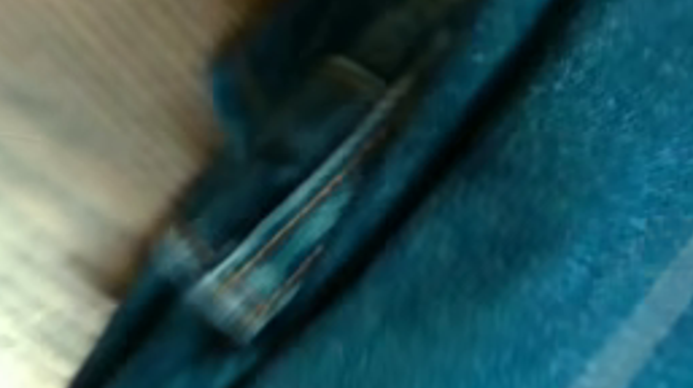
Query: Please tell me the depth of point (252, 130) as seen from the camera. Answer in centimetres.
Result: It's roughly 19.1 cm from the lens.
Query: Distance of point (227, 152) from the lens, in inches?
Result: It's about 7.6 in away.
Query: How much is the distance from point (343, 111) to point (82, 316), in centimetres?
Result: It comes to 7.6 cm.
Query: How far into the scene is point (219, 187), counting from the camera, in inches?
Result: Depth: 7.6 in.
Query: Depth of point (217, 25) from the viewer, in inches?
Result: Roughly 7.2 in from the viewpoint.
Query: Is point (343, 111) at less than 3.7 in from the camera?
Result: Nope.
